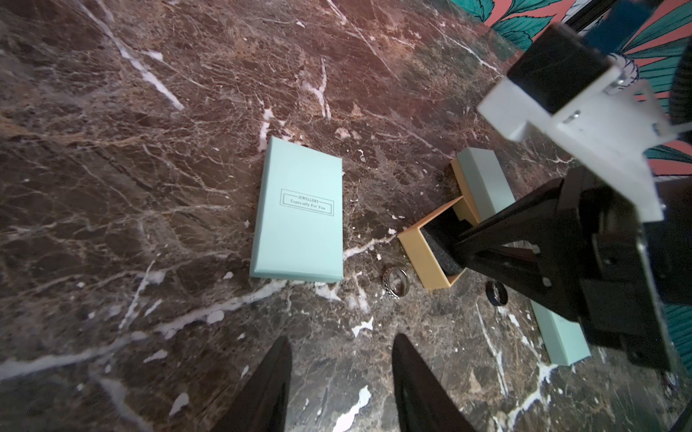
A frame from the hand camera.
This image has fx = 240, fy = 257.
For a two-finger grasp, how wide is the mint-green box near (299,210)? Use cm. 5.2 cm
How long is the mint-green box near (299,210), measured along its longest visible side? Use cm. 8.1 cm
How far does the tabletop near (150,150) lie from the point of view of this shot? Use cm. 14.4 cm
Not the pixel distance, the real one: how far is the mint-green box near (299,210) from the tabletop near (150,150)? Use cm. 9.5 cm
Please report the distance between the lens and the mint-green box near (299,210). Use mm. 145 mm
